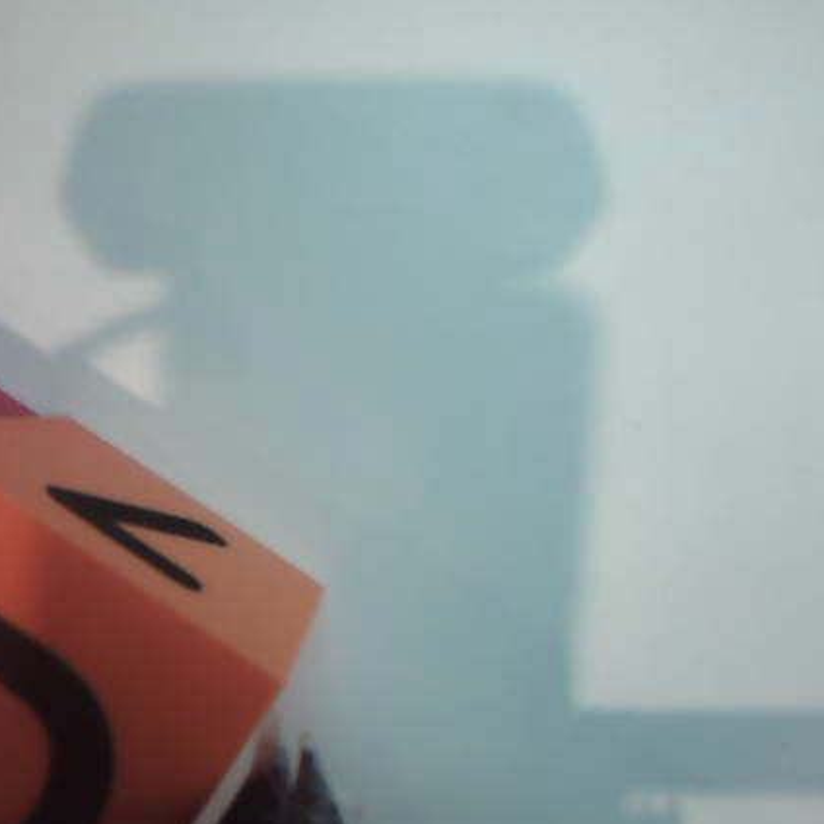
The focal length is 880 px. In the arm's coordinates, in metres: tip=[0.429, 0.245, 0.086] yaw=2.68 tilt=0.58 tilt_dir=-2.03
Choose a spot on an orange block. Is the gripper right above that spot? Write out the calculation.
Orange block: pixel (22, 650)
Spot straight below the gripper: (322, 661)
Error right in the picture ≈ -0.028 m
Error up in the picture ≈ 0.013 m
Picture right, in the arm's axes = (cos(yaw), sin(yaw)) = (cos(2.68), sin(2.68)) = (-0.895, 0.445)
Picture up, in the arm's axes = (-sin(yaw), cos(yaw)) = (-0.445, -0.895)
Move = error right · picture right + error up · picture up = -0.028 · (-0.895, 0.445) + 0.013 · (-0.445, -0.895) = (0.019, -0.024) m
New position = tip + move = (0.429, 0.245) + (0.019, -0.024) = (0.448, 0.221) m
Length of the move = √(0.019² + (-0.024)²) = 0.031 m
Lined up (within 0.02 m)? 0.031 ≥ 0.02, so no
